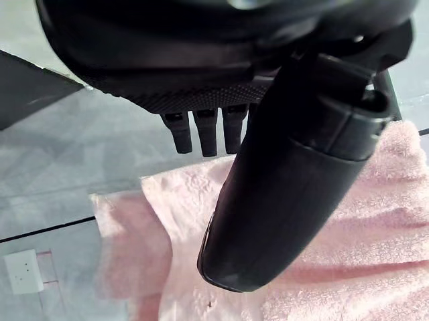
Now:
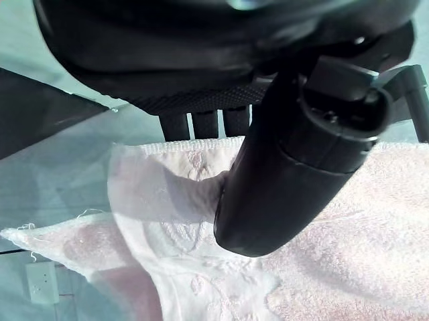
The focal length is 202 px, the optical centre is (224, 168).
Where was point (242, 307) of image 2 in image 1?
hidden
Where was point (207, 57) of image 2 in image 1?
on the gripper
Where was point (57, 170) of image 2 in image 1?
[33, 155]
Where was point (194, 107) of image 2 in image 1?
on the gripper
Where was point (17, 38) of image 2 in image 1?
out of view
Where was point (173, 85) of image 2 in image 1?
on the gripper
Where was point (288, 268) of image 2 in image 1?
hidden
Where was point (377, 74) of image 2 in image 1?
on the gripper
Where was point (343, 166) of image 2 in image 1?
on the gripper
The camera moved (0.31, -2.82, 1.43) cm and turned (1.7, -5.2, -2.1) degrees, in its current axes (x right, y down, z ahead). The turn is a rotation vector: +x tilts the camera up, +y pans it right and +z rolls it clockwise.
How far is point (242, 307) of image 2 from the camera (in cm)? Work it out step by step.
Same point in image 1: hidden, so can't triangulate
Depth ~ 16.4 cm
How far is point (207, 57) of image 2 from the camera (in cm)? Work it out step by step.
Same point in image 1: it moves with the camera, so can't triangulate
Depth ~ 5.2 cm
